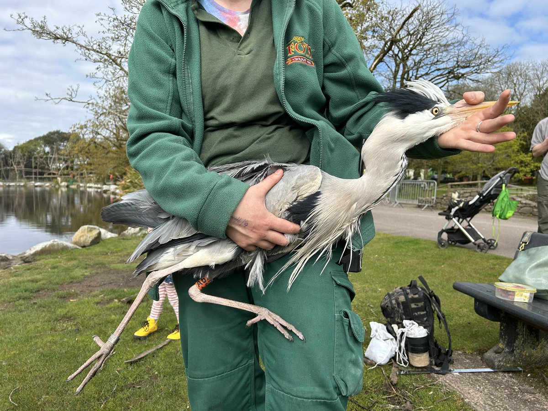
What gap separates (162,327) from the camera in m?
4.85

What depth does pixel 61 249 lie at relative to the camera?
11.3 meters

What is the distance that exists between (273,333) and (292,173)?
2.39 feet

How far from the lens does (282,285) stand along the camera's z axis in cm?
164

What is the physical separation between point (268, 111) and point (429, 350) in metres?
3.10

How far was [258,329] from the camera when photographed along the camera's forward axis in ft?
5.75

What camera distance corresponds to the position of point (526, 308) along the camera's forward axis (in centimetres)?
310

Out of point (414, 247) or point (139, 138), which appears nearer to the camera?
point (139, 138)

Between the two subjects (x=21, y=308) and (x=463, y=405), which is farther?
(x=21, y=308)

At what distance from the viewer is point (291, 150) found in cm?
182

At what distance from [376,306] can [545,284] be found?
225 cm

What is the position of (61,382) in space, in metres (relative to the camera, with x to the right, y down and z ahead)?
(-2.10, 1.75, 3.58)

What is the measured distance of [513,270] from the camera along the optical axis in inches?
144

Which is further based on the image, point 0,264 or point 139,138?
point 0,264

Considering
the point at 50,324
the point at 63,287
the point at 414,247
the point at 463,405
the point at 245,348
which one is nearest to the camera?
the point at 245,348

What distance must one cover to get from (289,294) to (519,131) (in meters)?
32.5

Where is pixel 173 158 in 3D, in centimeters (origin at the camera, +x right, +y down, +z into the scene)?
(-42, -20, 152)

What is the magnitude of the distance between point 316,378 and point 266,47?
1.53m

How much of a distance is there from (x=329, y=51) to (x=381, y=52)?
9512mm

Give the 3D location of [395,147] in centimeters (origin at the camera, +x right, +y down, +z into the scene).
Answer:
(60, -28, 178)

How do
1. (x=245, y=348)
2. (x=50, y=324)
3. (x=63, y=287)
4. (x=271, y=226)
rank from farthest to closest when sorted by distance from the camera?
(x=63, y=287)
(x=50, y=324)
(x=245, y=348)
(x=271, y=226)

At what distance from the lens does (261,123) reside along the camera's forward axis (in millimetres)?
1785

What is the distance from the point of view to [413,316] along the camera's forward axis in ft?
12.4
